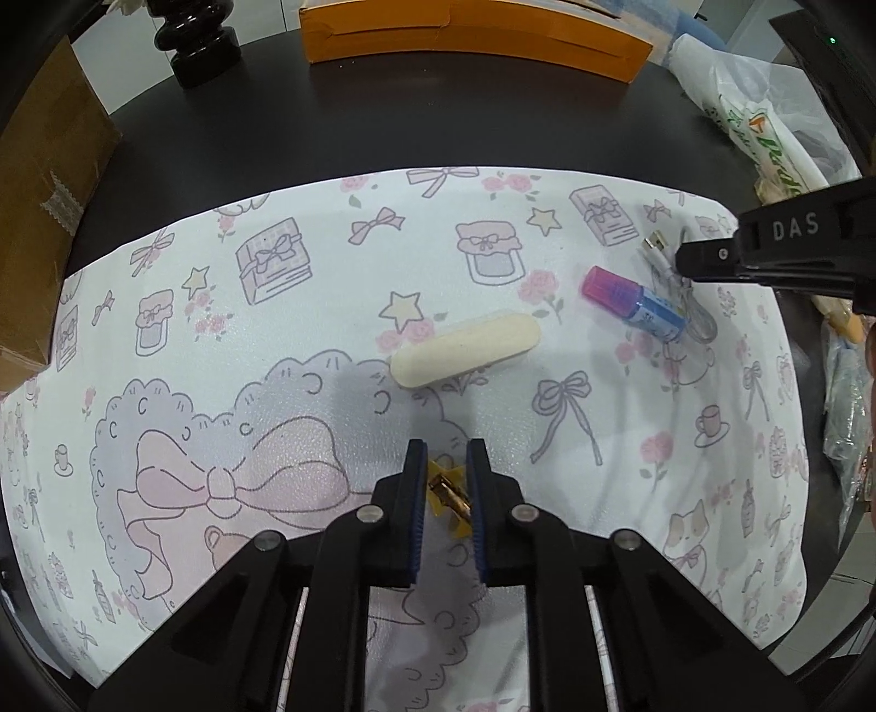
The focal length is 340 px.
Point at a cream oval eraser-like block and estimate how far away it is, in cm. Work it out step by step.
Position in the image: (479, 344)
Opposite edges: (390, 373), (538, 325)
Apparent size = √((538 - 390)² + (373 - 325)²) = 156 px
Physical size ≈ 6.5 cm
Distance = focal length × physical size / apparent size = 340 × 6.5 / 156 = 14.2 cm
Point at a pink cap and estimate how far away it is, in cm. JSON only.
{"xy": [603, 287], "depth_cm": 14.7}
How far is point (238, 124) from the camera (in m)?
0.17
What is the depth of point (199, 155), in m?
0.16
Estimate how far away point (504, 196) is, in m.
0.17
